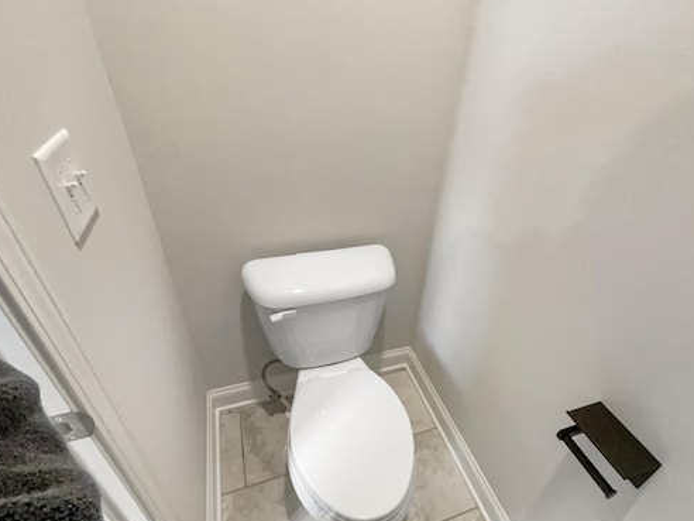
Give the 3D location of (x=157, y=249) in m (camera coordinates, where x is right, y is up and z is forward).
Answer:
(-0.45, 0.02, 0.97)

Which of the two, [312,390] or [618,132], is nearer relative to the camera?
[618,132]

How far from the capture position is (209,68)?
85 centimetres

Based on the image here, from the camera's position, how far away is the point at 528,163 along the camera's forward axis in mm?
798

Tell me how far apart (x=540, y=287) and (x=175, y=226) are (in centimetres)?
90

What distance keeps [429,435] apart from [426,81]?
1.20 meters

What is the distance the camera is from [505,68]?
83cm

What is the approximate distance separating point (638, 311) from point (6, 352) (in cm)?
86

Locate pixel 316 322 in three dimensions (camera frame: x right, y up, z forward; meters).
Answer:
(-0.08, -0.18, 1.09)

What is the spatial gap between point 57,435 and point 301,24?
0.84 metres

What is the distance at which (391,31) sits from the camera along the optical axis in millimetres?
889

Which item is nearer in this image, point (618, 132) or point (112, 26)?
point (618, 132)

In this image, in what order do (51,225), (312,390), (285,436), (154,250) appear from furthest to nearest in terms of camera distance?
(285,436), (312,390), (154,250), (51,225)

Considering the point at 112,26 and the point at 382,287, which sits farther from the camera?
the point at 382,287

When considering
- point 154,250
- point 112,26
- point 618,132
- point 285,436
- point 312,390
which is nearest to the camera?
point 618,132

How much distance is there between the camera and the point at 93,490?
0.96 ft

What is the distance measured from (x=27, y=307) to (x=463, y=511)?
1273mm

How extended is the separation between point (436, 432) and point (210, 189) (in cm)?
115

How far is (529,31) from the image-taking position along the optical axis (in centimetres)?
75

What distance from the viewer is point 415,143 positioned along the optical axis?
106cm

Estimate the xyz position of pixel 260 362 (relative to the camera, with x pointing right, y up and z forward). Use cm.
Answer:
(-30, -37, 138)

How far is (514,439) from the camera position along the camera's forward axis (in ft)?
3.14

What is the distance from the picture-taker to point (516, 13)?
0.78 m
